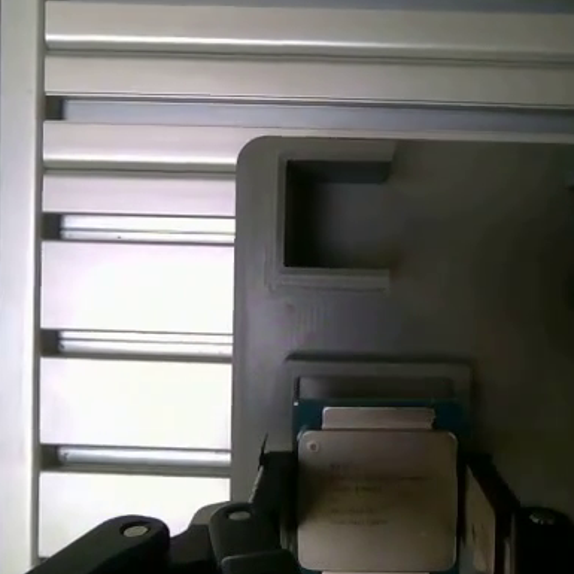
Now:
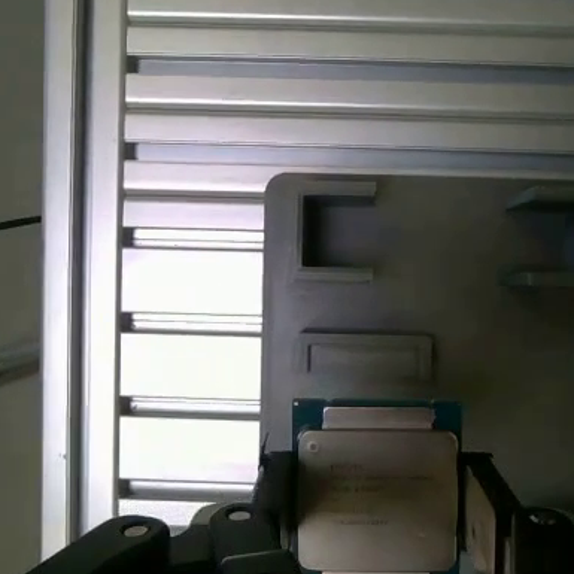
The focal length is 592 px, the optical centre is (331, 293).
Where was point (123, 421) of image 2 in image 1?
[44, 477]
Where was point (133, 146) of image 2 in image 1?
[57, 102]
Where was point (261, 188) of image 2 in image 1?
[233, 158]
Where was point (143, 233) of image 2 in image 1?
[73, 221]
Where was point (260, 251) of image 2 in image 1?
[231, 245]
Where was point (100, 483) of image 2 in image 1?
[13, 554]
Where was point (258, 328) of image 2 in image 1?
[228, 351]
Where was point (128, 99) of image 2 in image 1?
[50, 36]
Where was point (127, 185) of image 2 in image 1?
[49, 155]
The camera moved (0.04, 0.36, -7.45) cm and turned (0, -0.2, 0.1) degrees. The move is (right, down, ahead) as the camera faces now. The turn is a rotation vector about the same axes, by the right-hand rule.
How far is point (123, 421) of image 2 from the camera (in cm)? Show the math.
Match in image 1: (44, 477)
Lens distortion: small
With the camera's turn undone = (44, 477) rotated by (0, 0.2, -0.1) degrees = (47, 477)
Parallax in x = 47 − 123 = -76 px
Pixels from centre = 47 − 331 = -284 px
Depth = (focal length × move right − pixels from centre × move ahead) ÷ parallax = (592 × 0.04 − (-284) × (-7.45)) ÷ (-76) = (23.68 − 2115.8) ÷ (-76) = -2092.12 ÷ (-76) = 27.5 cm
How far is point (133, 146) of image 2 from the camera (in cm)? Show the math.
Match in image 1: (57, 102)
Lens distortion: small
With the camera's turn undone = (57, 102) rotated by (0, 0.2, -0.1) degrees = (59, 103)
Parallax in x = 59 − 133 = -74 px
Pixels from centre = 59 − 331 = -272 px
Depth = (focal length × move right − pixels from centre × move ahead) ÷ parallax = (592 × 0.04 − (-272) × (-7.45)) ÷ (-74) = (23.68 − 2026.4) ÷ (-74) = -2002.72 ÷ (-74) = 27.1 cm
